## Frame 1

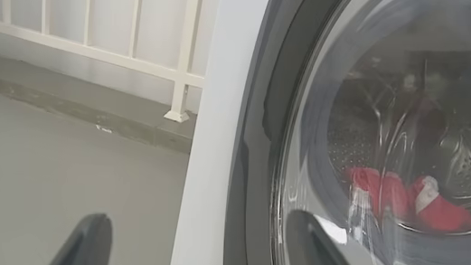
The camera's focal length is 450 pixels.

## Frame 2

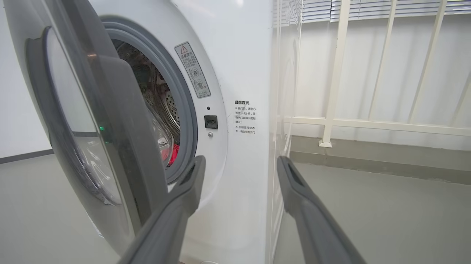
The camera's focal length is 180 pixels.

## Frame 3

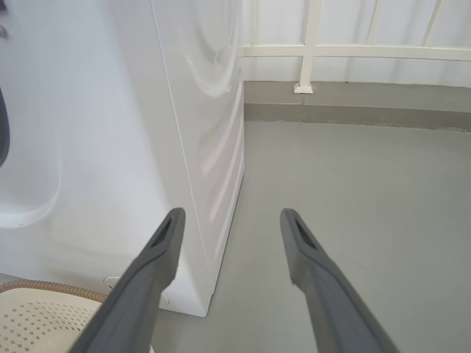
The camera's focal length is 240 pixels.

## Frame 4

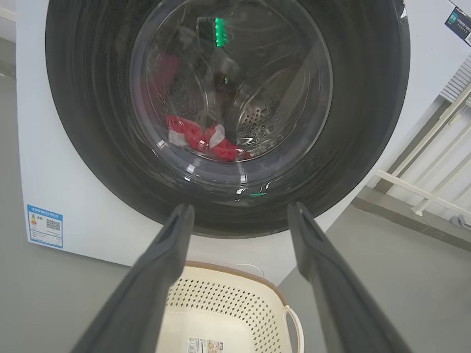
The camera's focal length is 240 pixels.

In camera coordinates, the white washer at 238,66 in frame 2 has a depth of 9.0 inches.
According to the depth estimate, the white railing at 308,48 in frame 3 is 33.6 inches from the camera.
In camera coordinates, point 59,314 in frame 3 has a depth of 13.4 inches.
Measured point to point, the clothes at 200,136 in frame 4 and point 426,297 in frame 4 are 45.0 inches apart.
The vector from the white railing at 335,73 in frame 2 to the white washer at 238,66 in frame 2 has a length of 35.0 inches.
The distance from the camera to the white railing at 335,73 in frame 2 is 36.0 inches.
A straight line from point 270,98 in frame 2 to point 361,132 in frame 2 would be 43.1 inches long.
